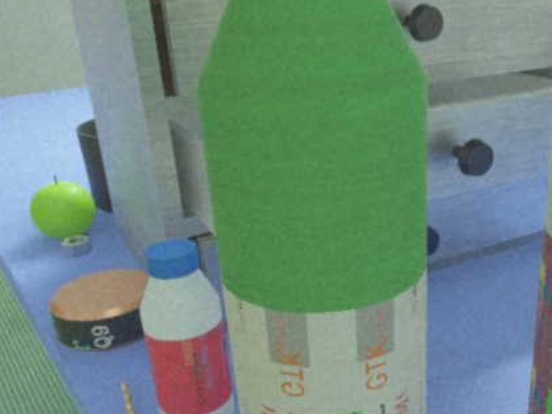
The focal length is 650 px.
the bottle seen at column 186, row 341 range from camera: 39.2 centimeters
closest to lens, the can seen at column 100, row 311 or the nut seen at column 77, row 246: the can
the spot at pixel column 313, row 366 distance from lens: 24.7 centimeters
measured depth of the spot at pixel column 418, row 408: 27.6 centimeters
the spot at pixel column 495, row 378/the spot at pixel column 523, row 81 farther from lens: the spot at pixel column 523, row 81
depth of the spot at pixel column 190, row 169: 48.1 centimeters
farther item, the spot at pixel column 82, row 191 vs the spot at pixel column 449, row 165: the spot at pixel column 82, row 191
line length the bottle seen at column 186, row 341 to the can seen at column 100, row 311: 14.7 centimeters
